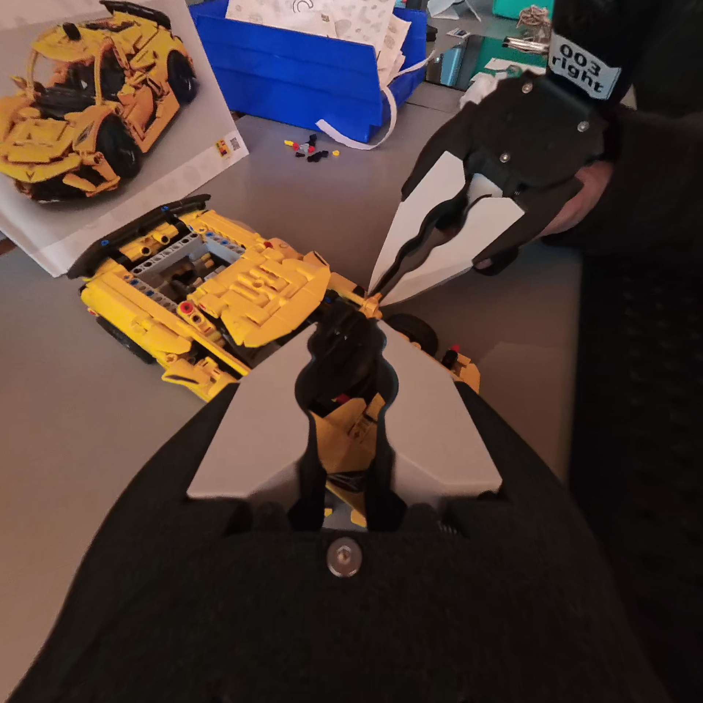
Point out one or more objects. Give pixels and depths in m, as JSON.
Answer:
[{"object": "printed box", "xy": [114, 95], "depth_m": 0.259}, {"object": "grey table", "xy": [57, 437], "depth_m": 0.187}]

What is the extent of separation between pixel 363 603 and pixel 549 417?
215 millimetres

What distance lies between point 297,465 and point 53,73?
35.2 cm

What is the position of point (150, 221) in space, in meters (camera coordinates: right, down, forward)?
(-0.147, -0.095, 0.215)

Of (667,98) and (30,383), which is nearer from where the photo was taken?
(30,383)

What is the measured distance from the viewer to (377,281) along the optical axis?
0.199m

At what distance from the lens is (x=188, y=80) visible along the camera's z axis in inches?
12.31

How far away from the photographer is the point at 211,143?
1.143 ft

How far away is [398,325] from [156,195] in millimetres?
295

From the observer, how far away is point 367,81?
1.169ft

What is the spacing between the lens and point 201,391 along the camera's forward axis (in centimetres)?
16.3

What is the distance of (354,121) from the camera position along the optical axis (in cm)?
40.2

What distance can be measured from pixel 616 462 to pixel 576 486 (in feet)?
0.087

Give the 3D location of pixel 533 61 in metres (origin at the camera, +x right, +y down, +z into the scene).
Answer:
(0.426, -0.679, 0.690)

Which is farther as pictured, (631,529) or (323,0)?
(323,0)

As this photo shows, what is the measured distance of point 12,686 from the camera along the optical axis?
129 millimetres

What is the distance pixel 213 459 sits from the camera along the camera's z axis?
7.0 centimetres

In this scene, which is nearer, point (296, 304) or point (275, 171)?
point (296, 304)
